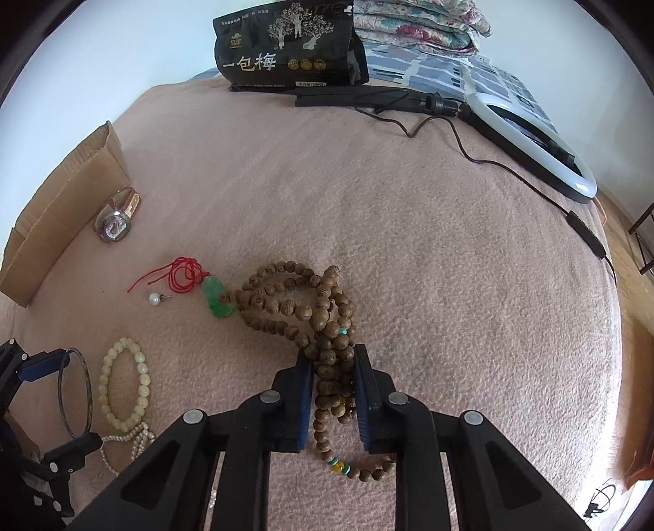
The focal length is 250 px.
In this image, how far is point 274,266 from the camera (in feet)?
0.496

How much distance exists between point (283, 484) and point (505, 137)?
381 mm

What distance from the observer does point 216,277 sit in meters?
0.151

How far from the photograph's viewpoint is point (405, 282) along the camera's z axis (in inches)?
5.79

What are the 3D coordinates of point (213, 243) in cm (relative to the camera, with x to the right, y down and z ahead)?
(-8.2, -2.8, 16.3)

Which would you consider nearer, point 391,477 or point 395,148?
point 391,477

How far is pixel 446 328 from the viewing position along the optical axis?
133 mm

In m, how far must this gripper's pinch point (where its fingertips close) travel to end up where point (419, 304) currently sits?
0.058

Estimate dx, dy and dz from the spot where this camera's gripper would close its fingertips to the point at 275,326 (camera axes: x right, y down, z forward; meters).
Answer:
(-0.030, -0.014, 0.000)

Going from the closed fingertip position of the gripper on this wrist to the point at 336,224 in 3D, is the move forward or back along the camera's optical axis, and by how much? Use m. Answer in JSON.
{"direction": "forward", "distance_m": 0.038}

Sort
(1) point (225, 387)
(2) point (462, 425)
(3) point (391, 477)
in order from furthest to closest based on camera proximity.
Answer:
(1) point (225, 387) → (3) point (391, 477) → (2) point (462, 425)

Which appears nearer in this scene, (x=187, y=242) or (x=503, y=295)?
(x=503, y=295)

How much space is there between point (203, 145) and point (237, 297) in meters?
0.204

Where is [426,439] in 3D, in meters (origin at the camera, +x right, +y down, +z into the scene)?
(0.027, 0.044, 0.058)

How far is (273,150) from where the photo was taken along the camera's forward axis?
0.692 ft

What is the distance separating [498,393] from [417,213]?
0.136 m

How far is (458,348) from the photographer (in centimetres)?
12.7

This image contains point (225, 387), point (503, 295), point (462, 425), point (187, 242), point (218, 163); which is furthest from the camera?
point (218, 163)

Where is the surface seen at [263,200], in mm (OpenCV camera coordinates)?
(-51, -63, 180)

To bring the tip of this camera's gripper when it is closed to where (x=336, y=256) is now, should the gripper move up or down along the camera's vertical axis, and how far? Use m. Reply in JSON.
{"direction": "up", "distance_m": 0.053}

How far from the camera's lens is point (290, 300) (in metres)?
0.130

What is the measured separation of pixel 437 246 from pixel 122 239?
0.264 m

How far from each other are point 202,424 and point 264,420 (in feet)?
0.065

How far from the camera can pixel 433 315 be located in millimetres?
137

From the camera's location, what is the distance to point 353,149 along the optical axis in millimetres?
209

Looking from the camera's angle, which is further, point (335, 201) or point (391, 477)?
point (335, 201)

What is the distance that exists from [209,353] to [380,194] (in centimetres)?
16.2
